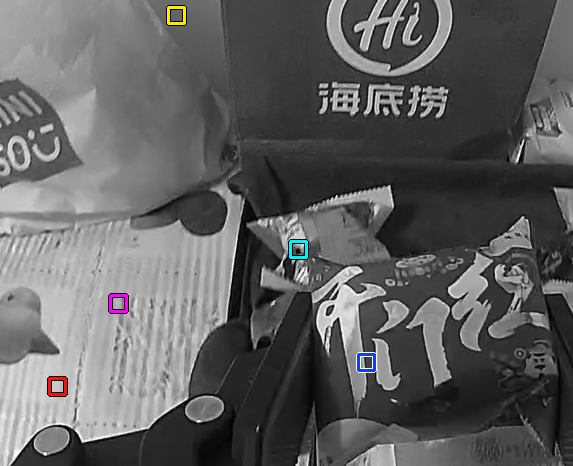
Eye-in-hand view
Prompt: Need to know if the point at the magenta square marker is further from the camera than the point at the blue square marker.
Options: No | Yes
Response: Yes

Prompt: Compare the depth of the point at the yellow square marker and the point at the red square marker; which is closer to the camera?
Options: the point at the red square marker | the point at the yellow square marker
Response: the point at the red square marker

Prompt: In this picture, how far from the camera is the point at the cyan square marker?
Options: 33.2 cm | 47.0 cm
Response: 33.2 cm

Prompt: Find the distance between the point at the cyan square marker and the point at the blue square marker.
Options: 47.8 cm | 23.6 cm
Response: 23.6 cm

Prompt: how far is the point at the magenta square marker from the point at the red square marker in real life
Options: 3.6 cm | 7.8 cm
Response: 7.8 cm

